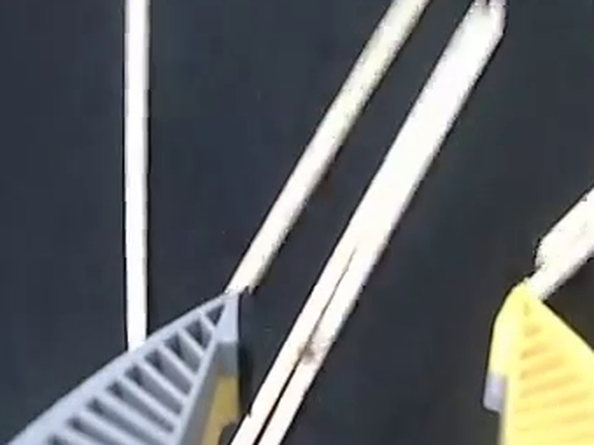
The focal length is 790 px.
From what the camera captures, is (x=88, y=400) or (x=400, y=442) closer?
(x=88, y=400)

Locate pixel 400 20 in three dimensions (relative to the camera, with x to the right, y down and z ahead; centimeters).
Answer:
(3.7, -7.2, 28.1)

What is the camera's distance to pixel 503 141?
0.863ft

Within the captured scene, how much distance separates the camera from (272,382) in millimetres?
252

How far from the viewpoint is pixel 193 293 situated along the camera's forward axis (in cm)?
26.6

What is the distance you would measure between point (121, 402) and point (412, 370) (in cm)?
15.7

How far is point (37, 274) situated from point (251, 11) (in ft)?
0.402

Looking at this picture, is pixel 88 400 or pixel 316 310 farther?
pixel 316 310

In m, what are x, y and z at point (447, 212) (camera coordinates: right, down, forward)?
(0.050, -0.003, 0.260)

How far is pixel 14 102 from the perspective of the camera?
30.1 cm

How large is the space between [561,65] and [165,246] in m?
0.148

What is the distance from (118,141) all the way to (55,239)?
42 mm

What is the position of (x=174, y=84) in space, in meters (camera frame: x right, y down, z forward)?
(-0.045, -0.051, 0.291)

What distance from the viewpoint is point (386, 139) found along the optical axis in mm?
270

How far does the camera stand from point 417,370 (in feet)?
0.816

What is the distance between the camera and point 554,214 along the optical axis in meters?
0.254

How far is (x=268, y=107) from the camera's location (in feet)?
0.923

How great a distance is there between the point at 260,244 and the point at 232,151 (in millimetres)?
36

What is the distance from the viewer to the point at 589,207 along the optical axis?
25.1 cm

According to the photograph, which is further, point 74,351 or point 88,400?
point 74,351

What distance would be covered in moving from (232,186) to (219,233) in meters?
0.017
